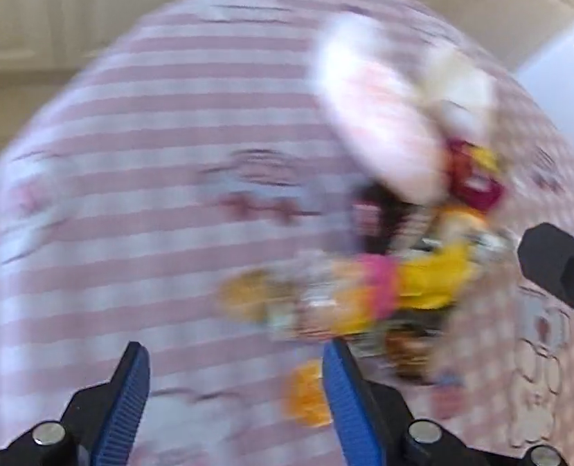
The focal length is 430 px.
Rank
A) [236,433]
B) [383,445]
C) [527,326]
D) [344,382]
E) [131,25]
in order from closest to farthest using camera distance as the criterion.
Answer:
[383,445]
[344,382]
[236,433]
[527,326]
[131,25]

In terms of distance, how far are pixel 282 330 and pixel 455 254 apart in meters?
0.101

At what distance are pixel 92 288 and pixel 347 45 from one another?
200 mm

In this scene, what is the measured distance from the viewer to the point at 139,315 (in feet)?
0.643

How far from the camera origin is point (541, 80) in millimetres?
1001

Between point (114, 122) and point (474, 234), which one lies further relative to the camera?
point (474, 234)

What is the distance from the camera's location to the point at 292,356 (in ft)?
0.717

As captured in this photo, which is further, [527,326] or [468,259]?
[527,326]

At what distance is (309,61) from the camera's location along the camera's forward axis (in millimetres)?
289

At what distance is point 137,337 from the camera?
0.630 ft

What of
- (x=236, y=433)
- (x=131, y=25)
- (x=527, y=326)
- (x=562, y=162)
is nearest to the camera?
(x=236, y=433)

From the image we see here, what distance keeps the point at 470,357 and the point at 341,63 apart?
20.9 centimetres

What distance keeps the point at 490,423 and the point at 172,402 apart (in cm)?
21.8

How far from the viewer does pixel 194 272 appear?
213 millimetres

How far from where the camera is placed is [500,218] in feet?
1.039

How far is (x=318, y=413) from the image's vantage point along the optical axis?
205mm

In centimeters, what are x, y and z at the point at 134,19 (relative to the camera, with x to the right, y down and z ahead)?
(-31.1, -45.9, 78.4)

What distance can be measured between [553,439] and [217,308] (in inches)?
11.86

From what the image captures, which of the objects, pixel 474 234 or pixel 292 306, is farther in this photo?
pixel 474 234

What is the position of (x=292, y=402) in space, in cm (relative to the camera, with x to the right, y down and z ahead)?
(0.4, 8.8, 21.0)

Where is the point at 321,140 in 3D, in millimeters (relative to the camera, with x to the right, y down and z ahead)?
(23, -60, 270)

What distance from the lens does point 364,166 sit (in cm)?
27.7

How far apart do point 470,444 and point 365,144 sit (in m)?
0.207
